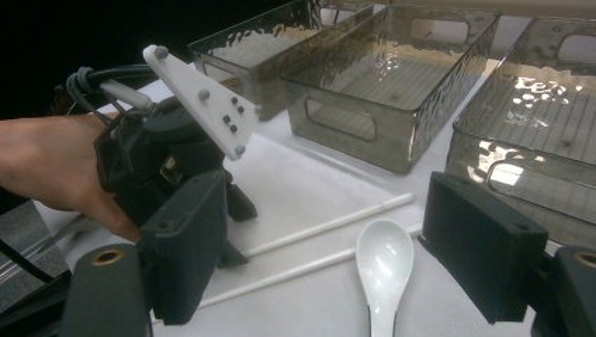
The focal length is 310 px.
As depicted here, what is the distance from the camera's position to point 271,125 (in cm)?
40.1

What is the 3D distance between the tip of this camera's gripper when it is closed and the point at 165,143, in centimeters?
10.2

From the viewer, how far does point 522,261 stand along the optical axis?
6.8 centimetres

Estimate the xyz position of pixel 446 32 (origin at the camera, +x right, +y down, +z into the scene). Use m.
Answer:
(0.212, -0.194, 0.434)

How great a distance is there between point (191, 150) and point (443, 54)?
1.372 feet

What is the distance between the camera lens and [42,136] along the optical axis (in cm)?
21.6

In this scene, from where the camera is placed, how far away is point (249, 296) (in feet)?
0.773

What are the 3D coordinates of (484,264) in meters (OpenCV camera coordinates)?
(0.047, 0.024, 0.076)

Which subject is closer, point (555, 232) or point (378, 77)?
point (555, 232)

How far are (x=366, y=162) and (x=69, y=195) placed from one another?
0.855 ft

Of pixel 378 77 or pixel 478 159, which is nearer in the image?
pixel 478 159

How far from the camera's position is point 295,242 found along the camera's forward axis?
26.6 cm

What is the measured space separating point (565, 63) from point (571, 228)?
0.261m

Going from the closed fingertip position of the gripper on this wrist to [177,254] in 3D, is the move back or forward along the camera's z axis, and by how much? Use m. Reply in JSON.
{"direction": "back", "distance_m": 0.049}

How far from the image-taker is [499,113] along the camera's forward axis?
0.352m

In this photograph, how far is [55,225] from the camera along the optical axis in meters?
0.324

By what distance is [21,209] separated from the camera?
4.315 ft

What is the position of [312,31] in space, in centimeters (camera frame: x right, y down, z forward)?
(3.0, -26.9, 59.6)

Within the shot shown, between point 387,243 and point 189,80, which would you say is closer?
point 189,80

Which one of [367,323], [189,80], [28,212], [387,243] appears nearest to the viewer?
[189,80]

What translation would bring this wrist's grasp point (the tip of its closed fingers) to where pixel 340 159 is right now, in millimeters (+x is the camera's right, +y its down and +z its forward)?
(38, -17, 221)

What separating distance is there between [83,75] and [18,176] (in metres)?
0.086

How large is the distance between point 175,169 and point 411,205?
0.662 ft

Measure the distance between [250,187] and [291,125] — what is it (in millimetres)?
95

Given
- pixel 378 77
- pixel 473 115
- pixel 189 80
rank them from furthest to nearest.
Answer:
1. pixel 378 77
2. pixel 473 115
3. pixel 189 80

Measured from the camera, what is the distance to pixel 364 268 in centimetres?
22.8

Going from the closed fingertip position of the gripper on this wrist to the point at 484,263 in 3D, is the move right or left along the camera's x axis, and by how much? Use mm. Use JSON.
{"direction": "right", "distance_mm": 38}
